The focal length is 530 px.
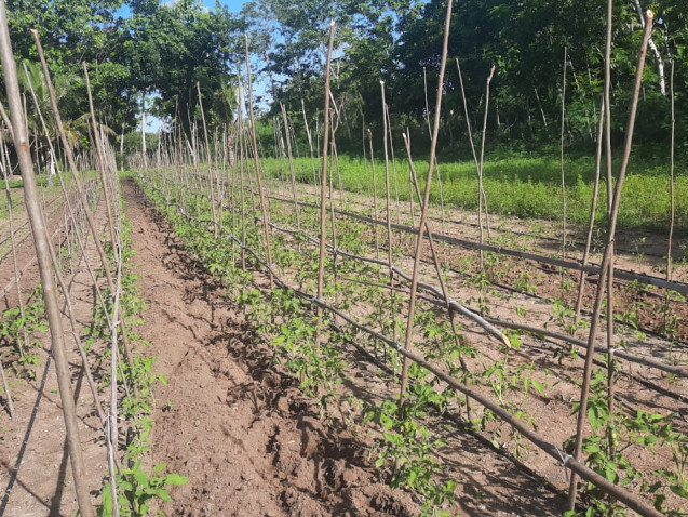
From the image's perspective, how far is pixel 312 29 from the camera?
32.3 metres

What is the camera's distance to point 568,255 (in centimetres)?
644

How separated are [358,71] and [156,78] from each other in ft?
41.3

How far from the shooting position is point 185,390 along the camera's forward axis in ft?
10.9

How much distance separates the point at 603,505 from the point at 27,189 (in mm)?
2183

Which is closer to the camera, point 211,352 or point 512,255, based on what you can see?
point 211,352

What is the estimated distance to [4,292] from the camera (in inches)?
211

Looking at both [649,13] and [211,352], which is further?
[211,352]

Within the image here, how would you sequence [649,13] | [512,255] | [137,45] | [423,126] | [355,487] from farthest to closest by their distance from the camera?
1. [137,45]
2. [423,126]
3. [512,255]
4. [355,487]
5. [649,13]

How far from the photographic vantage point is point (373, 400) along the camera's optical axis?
10.7 feet

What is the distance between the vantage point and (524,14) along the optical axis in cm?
1595

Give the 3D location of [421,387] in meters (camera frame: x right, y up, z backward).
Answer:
(0.37, -0.62, -2.56)

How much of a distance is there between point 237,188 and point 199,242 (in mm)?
8508

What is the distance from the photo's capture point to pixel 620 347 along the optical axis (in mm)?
3705

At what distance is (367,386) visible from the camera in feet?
11.3

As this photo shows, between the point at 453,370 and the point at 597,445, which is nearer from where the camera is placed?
the point at 597,445

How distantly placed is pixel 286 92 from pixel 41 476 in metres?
35.6

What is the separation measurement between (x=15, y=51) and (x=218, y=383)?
98.6 feet

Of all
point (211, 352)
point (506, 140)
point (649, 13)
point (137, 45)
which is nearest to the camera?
point (649, 13)

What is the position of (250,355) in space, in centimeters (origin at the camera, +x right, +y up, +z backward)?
(-70, -72, -392)

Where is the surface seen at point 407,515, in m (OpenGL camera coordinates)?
(0.26, -1.06, -2.21)

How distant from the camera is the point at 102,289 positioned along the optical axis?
17.9 ft

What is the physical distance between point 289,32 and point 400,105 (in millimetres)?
13010
